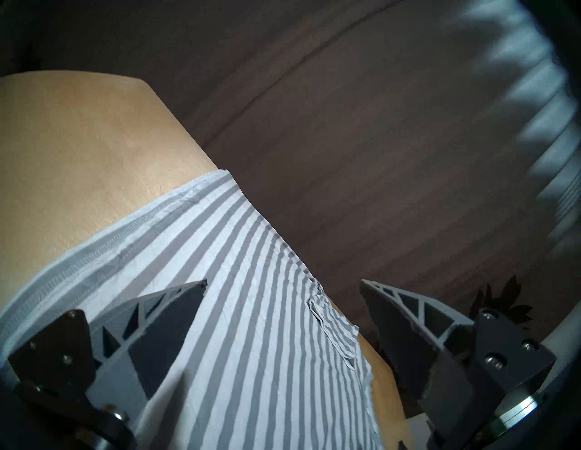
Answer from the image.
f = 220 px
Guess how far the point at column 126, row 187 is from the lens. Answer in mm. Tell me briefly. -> 248 mm, roughly.
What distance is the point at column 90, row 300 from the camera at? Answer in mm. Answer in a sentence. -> It's roughly 149 mm from the lens.
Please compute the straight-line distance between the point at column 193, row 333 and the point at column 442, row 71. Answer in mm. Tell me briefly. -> Somewhere around 1237 mm.
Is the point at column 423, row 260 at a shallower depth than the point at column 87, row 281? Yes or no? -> no
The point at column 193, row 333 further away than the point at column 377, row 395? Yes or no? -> no
